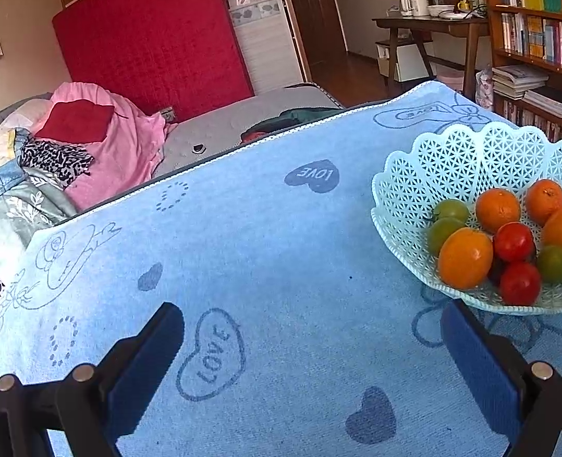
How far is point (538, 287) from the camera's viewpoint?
0.490 ft

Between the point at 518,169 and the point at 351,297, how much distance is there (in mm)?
205

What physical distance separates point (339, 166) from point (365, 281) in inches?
6.95

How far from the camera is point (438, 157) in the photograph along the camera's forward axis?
0.274 metres

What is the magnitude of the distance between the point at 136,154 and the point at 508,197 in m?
1.690

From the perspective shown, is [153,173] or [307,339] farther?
[153,173]

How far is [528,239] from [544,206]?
0.070 m

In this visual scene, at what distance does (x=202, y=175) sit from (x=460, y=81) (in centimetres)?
201.7

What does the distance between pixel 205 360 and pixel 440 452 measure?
0.582 ft

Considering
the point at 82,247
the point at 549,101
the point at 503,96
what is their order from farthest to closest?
the point at 503,96 > the point at 549,101 > the point at 82,247

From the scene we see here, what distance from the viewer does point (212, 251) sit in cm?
32.3

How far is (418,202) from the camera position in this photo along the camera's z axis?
0.263 metres

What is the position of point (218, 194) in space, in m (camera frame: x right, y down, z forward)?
(-0.081, -0.043, 0.410)

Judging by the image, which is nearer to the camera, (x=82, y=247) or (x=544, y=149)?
(x=544, y=149)

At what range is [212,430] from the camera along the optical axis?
0.184 meters

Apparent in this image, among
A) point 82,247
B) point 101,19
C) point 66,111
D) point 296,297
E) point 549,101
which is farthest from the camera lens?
point 101,19

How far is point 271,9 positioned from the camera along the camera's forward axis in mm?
2756

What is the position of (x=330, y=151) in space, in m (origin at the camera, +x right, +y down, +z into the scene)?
(0.065, -0.102, 0.413)

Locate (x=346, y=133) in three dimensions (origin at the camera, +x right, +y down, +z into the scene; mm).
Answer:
(93, -136, 439)

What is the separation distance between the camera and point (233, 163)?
47.0 cm

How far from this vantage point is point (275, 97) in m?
2.011

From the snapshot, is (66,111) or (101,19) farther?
(101,19)

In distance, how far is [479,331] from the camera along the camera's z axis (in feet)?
0.269
